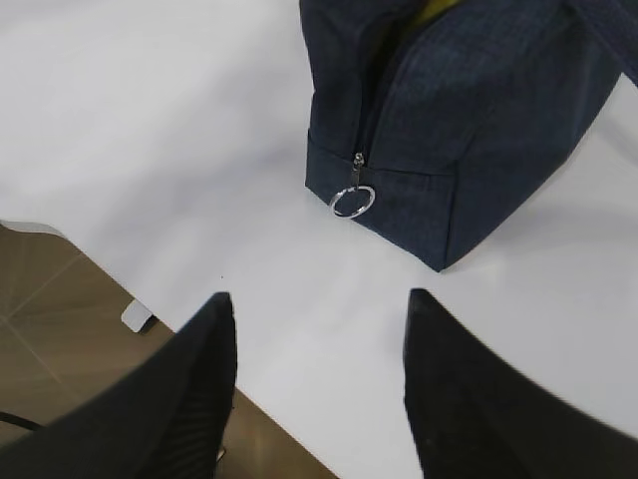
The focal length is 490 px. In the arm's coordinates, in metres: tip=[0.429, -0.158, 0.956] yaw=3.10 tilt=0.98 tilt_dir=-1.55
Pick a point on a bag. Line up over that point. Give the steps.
Bag: pixel (442, 125)
Going straight down, the gripper lands at: (343, 442)
Error right in the picture: about 0.057 m
Error up in the picture: about 0.120 m
Picture right, in the arm's axes = (cos(yaw), sin(yaw)) = (cos(3.10), sin(3.10)) = (-0.999, 0.042)
Picture up, in the arm's axes = (-sin(yaw), cos(yaw)) = (-0.042, -0.999)
Move = error right * picture right + error up * picture up = 0.057 * (-0.999, 0.042) + 0.120 * (-0.042, -0.999) = (-0.062, -0.117) m
Goal = tip + move = (0.429, -0.158) + (-0.062, -0.117) = (0.367, -0.275) m
Distance to move = sqrt((-0.062)^2 + (-0.117)^2) = 0.132 m
Lined up to begin with (within 0.02 m)? 0.132 >= 0.02, so no
